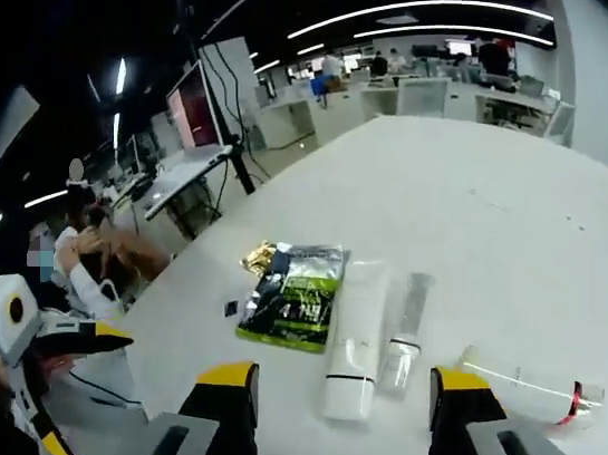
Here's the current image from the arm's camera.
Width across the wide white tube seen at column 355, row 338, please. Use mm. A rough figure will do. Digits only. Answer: 45
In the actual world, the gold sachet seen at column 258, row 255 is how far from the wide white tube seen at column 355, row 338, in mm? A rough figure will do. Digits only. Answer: 226
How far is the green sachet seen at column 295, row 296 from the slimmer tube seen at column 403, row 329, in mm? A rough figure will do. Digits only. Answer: 144
